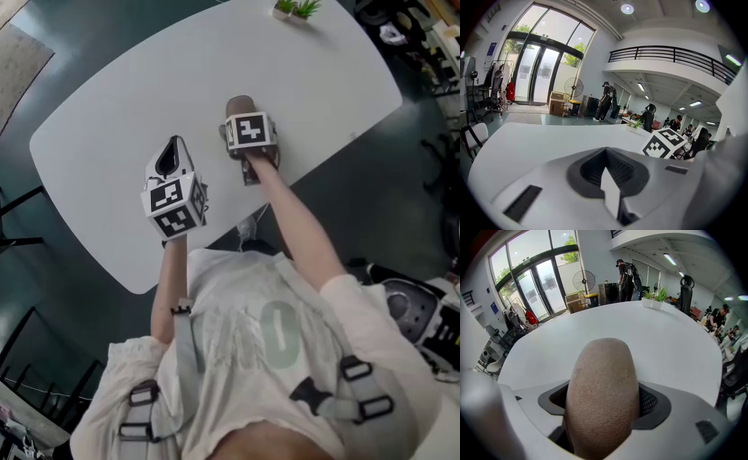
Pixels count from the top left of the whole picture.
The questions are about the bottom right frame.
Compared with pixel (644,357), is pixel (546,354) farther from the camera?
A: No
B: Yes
B
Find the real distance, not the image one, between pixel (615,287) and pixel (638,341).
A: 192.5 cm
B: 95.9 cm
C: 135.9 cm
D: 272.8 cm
D
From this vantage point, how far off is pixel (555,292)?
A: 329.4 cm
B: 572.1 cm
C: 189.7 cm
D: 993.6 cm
C
